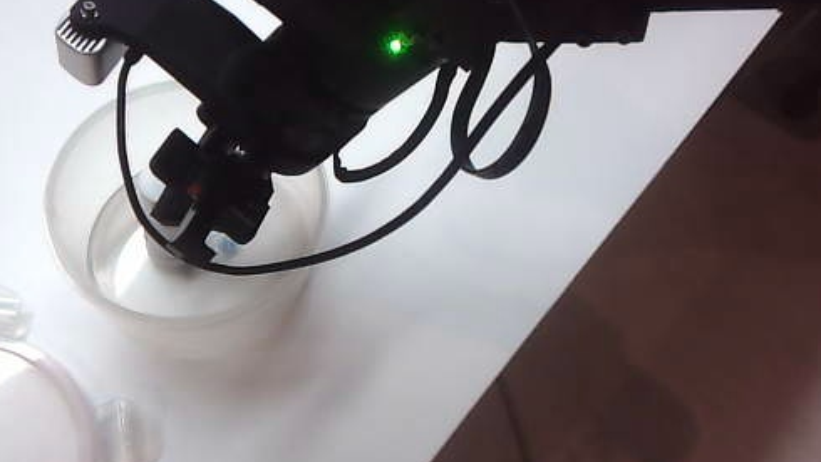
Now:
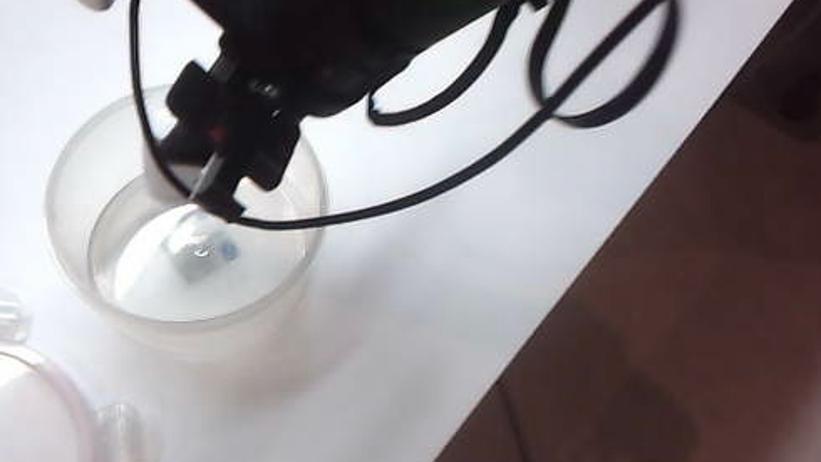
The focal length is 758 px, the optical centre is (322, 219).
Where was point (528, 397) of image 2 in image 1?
[528, 395]
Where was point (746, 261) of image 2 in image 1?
[746, 260]
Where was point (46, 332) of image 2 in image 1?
[45, 327]
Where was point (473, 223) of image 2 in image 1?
[472, 221]
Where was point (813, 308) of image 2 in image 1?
[813, 307]
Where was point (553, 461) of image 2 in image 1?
[553, 458]
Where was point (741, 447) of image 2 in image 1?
[740, 445]
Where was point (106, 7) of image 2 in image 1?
moved
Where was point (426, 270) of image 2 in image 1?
[425, 268]
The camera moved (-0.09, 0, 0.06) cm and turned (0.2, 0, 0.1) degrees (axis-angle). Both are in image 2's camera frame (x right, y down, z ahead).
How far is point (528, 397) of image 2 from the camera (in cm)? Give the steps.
In image 1: (528, 395)
Lens distortion: small
Without the rotation = (528, 395) rotated by (-0.2, 0, -0.1) degrees = (528, 397)
Disparity in x = 528 - 528 = 0 px, too small to triangulate
Depth by eye: about 119.2 cm
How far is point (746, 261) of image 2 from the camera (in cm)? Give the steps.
In image 1: (746, 260)
Lens distortion: small
Without the rotation = (746, 260) rotated by (-0.2, 0, -0.1) degrees = (746, 262)
Disparity in y = 262 - 261 = 1 px, too small to triangulate
Depth by eye: about 133.0 cm
